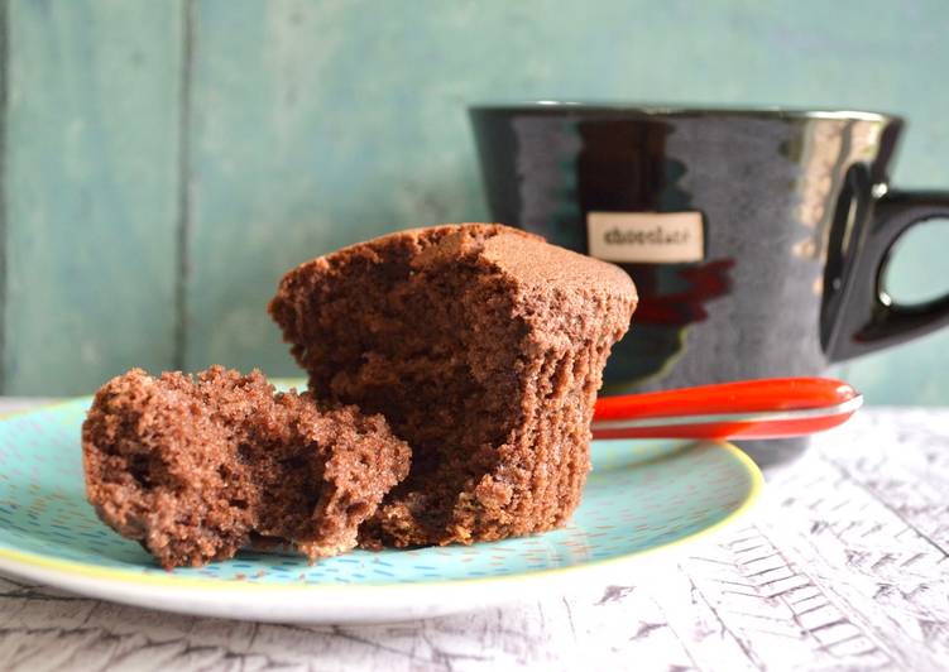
width of the chocolate muffin at 464,370: 0.068 meters
